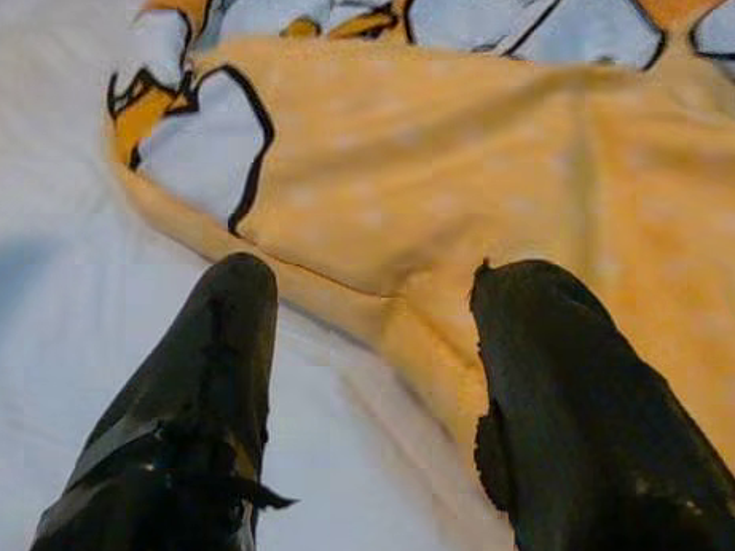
For this image, determine the depth of the spot at pixel [337, 67]. Reply in plain English.
293 millimetres.
Estimate the distance that separates the spot at pixel [209, 214] and the spot at pixel [577, 166]. Reply in plain English.
155 millimetres or so.
From the viewpoint of this shot, is the spot at pixel [577, 166] under 400 millimetres away? True or false?
true
What's the camera's distance to the spot at pixel [568, 378]? Reply in plain English.
72 millimetres, roughly.
depth of the spot at pixel [512, 53]
Reply in plain English.
The camera is 373 millimetres from the spot at pixel [512, 53].
